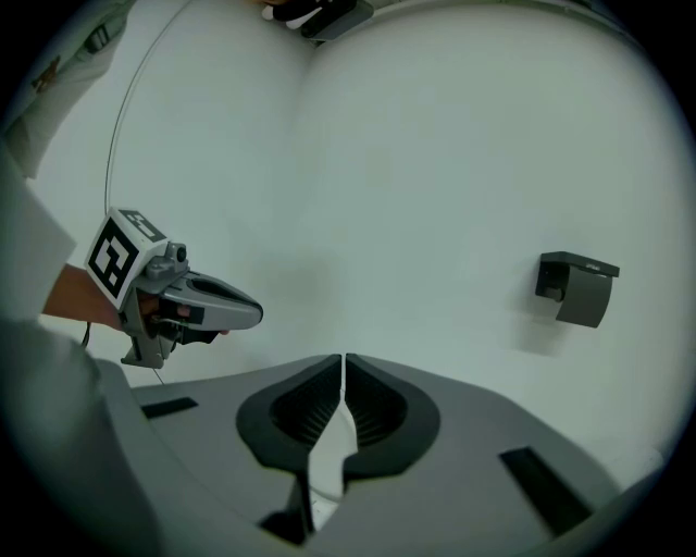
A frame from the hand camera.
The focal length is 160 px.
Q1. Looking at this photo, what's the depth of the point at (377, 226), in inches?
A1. It's 19.0 in away.

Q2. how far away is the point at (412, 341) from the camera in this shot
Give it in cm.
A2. 43.6 cm, roughly.

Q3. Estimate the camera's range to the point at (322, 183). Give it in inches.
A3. I'd say 23.8 in.

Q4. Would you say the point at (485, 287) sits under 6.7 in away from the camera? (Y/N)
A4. N

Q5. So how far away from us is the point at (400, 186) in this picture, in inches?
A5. The depth is 16.9 in.

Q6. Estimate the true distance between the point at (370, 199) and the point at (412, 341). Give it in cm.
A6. The distance is about 44.9 cm.

